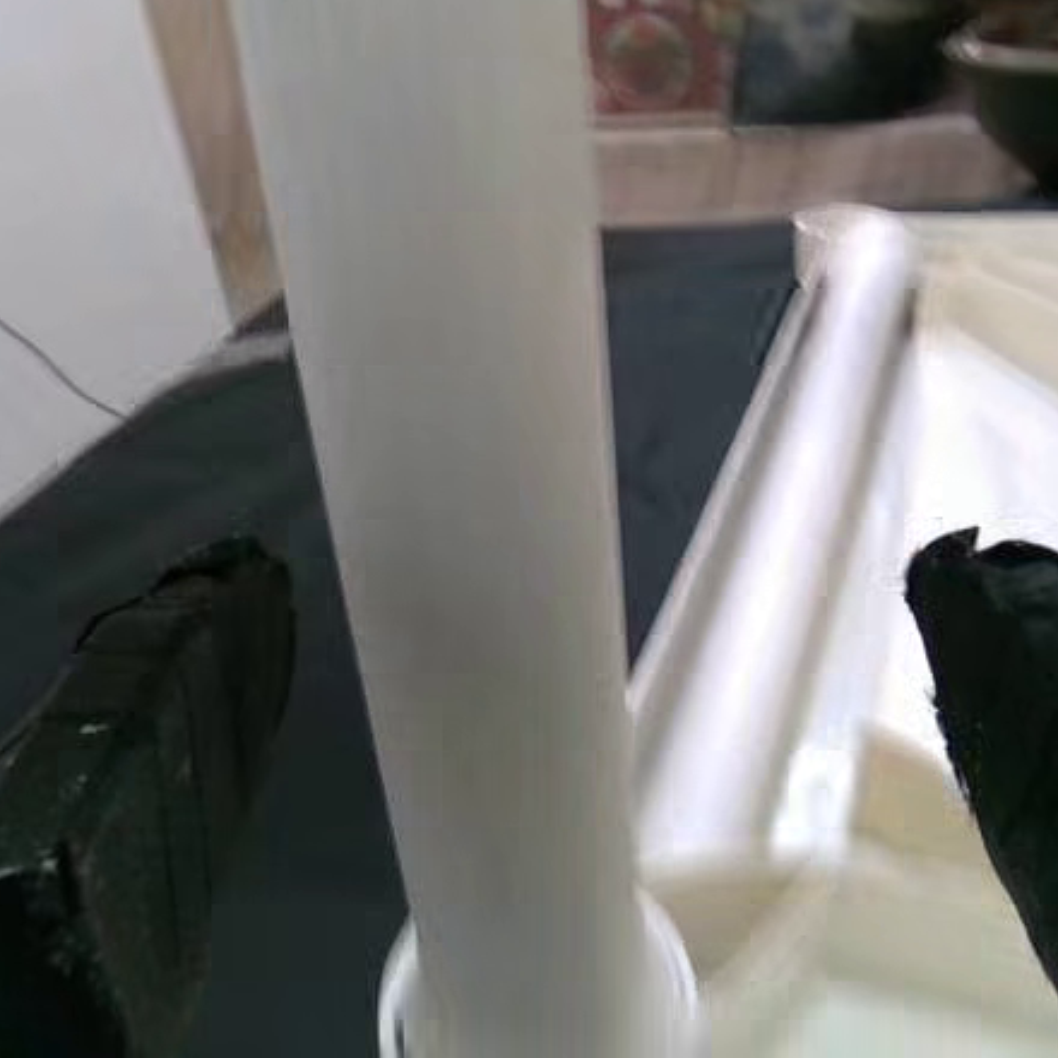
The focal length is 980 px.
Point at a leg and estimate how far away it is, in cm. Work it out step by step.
Pixel: (450, 506)
Edges: (325, 490), (612, 464)
Apparent span = √((612 − 325)² + (490 − 464)²) = 288 px
Actual span ≈ 3.0 cm
Depth = focal length × actual span / apparent span = 980 × 3.0 / 288 = 10.2 cm
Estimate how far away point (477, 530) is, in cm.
9.5
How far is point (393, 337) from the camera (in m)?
0.089
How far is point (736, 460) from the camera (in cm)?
33.1
